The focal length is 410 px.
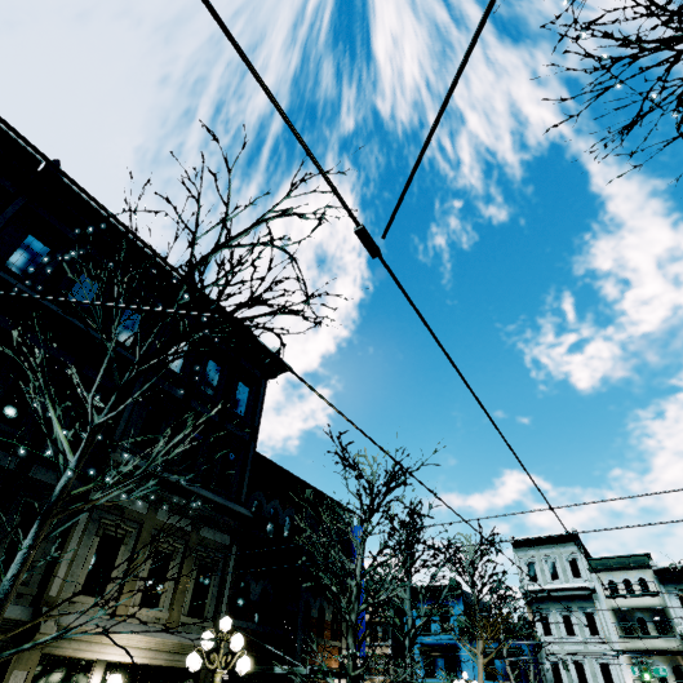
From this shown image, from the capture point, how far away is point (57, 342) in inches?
423

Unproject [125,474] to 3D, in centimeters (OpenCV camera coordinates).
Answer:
(-584, 360, 1066)

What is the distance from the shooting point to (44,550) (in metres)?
8.91

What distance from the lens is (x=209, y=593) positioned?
11.7 meters

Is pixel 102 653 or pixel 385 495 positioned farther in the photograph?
pixel 385 495

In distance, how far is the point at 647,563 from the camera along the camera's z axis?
30880 millimetres

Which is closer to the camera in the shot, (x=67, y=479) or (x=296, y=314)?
(x=67, y=479)

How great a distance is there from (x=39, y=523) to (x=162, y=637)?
6032mm

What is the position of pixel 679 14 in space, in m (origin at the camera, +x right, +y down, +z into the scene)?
(4.36, -4.21, 5.83)

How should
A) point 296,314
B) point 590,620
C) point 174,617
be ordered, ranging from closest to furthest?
point 296,314
point 174,617
point 590,620

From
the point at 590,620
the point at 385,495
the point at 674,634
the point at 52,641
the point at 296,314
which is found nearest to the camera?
the point at 52,641

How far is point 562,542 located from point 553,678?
9679mm

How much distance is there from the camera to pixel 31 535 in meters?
5.79

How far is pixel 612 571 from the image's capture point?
31882 millimetres

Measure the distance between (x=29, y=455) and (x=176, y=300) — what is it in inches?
229

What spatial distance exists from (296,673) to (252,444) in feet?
24.0

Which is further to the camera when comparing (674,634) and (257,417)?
(674,634)

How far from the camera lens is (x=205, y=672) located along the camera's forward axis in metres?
10.6

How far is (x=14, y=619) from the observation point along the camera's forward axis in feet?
25.3

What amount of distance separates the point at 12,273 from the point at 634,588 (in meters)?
41.5

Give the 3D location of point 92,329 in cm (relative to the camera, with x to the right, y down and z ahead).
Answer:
(-732, -31, 1176)

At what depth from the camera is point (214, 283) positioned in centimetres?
780

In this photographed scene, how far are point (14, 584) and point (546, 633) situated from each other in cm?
3868
